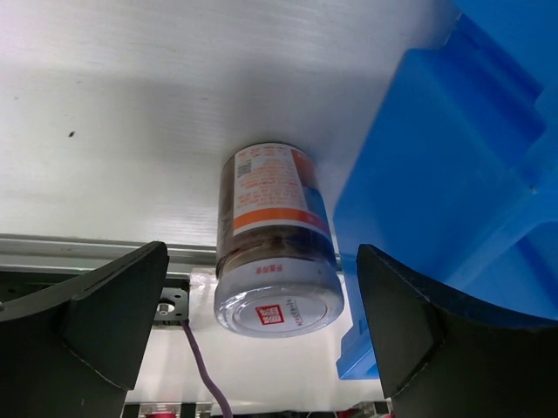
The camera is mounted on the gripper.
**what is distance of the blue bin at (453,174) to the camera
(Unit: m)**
From the viewpoint of this photo, the blue bin at (453,174) is 0.116 metres away.

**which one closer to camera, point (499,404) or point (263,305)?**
Depth-wise, of point (499,404) and point (263,305), the nearer is point (499,404).

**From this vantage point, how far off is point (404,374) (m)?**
From where the picture was taken, point (404,374) is about 0.096 metres away.

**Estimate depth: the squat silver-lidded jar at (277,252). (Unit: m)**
The range from the camera to the squat silver-lidded jar at (277,252) is 0.143 metres.

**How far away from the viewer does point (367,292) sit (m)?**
Measured from the camera, point (367,292) is 0.133 metres away.

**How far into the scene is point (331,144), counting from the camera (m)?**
The camera is separated from point (331,144) by 0.206 metres.

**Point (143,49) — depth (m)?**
Point (143,49) has a depth from the camera of 0.157 metres.

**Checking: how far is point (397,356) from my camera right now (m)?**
Point (397,356) appears at a camera distance of 0.102 metres.

